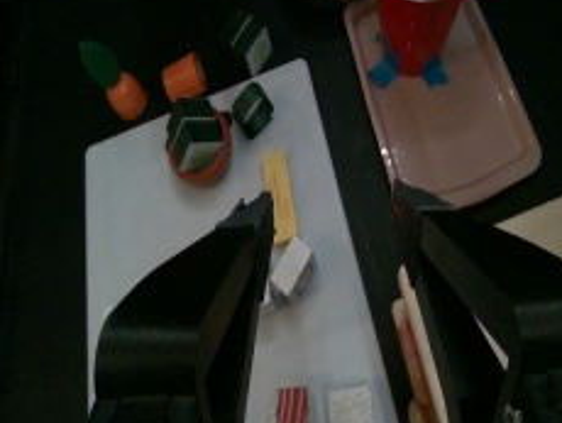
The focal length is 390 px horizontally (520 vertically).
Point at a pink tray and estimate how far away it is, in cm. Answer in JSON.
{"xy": [470, 138], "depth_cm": 39.0}
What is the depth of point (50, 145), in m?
0.447
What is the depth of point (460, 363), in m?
0.105
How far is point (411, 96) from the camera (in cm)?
41.3
